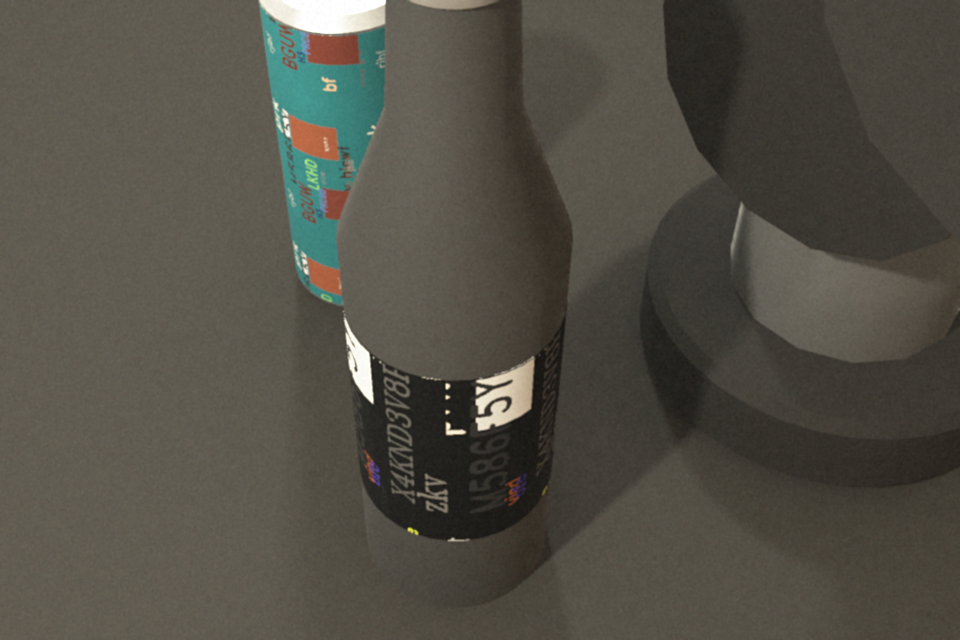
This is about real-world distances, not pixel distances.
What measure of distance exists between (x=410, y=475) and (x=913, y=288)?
0.174 metres

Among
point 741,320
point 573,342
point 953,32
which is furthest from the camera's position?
point 573,342

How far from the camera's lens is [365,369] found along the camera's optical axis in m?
0.326

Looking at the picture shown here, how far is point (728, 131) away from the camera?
37.2 centimetres

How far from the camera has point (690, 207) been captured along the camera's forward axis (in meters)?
0.474

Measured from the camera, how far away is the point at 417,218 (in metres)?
0.285

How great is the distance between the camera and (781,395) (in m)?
0.413

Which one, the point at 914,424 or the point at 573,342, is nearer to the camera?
the point at 914,424

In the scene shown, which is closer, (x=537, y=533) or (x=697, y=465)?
(x=537, y=533)

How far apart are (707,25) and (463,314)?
0.406ft

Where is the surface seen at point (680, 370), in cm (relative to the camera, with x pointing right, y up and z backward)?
(7.0, -1.8, -43.6)

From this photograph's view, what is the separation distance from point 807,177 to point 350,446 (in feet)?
0.603

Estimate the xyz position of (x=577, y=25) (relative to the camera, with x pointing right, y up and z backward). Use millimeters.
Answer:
(48, 145, -612)

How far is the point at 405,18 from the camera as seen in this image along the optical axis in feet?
0.838

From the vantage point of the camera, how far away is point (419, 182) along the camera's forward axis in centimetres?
28.0

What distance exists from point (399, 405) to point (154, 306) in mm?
192

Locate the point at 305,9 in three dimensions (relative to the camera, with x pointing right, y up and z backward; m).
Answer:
(-0.054, 0.097, -0.387)

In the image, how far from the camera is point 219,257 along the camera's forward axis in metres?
0.502

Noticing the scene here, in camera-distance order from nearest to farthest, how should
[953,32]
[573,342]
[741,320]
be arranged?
[953,32] → [741,320] → [573,342]

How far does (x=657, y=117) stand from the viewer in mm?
565

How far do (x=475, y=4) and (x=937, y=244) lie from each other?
199 mm

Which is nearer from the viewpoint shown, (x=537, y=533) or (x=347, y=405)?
(x=537, y=533)

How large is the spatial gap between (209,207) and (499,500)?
0.226 m
